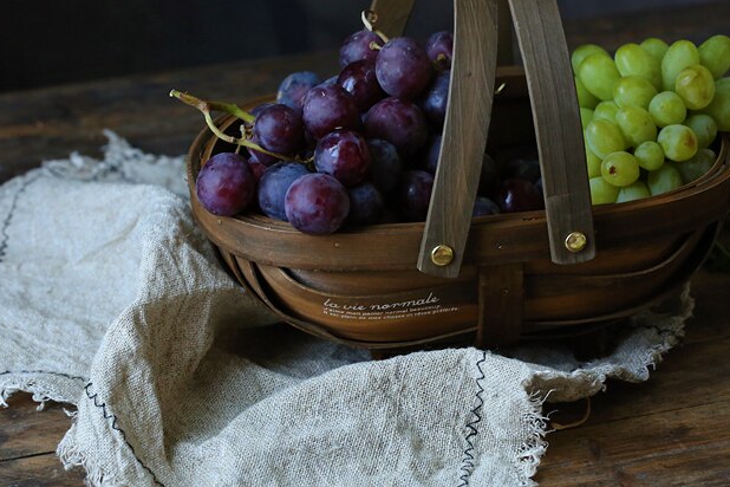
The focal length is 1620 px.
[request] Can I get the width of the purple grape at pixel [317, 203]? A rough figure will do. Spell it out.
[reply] three centimetres
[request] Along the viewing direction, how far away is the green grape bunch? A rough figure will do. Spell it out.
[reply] eighty centimetres
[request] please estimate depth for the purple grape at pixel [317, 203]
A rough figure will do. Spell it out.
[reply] seventy-three centimetres
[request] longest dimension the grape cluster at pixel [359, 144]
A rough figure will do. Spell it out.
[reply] sixteen centimetres
